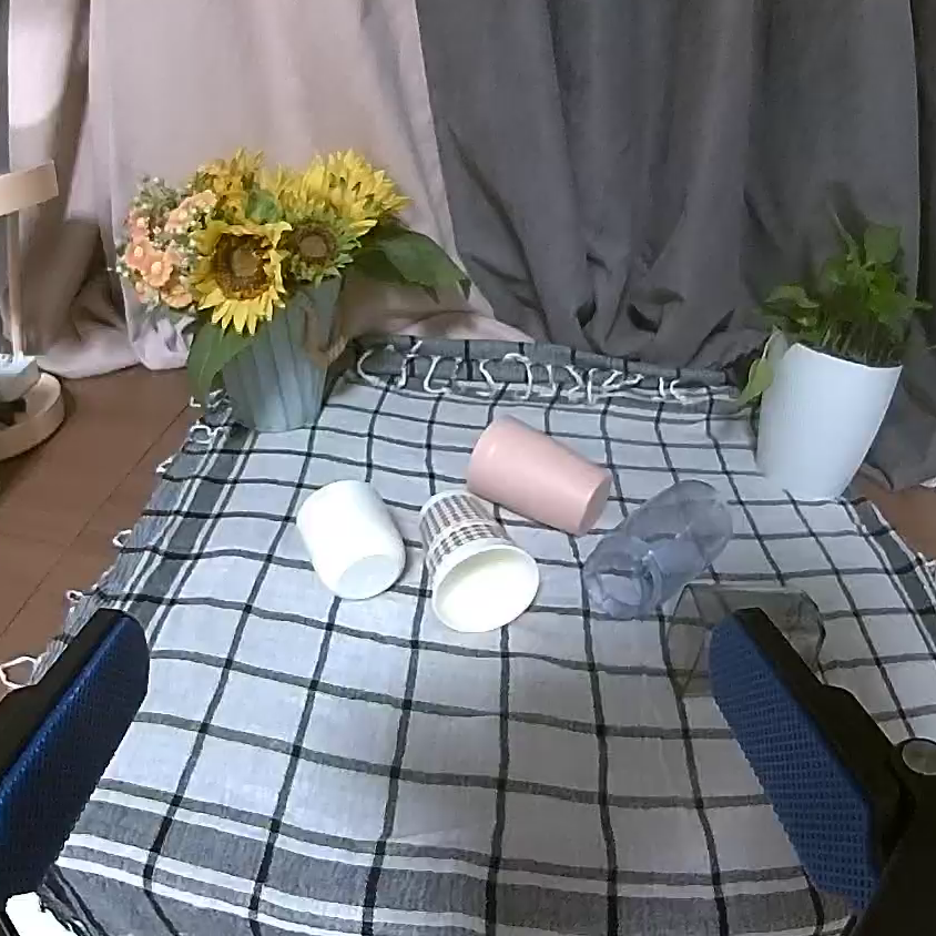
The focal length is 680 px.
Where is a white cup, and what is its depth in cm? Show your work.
Pixel: (353, 540)
Opposite edges: (324, 487), (378, 594)
Span in the image = √((378 − 324)² + (594 − 487)²) = 120 px
Real span ≈ 8.4 cm
Distance from the camera = focal length × real span ÷ span in the image = 680 × 8.4 ÷ 120 = 47.6 cm
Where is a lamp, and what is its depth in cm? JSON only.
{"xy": [20, 385], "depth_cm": 66.4}
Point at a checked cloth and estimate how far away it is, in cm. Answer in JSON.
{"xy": [365, 801], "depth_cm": 32.8}
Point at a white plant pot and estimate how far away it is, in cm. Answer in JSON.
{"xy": [821, 415], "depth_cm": 55.2}
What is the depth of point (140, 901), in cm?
26.3
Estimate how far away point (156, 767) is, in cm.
33.3
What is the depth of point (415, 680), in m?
0.410
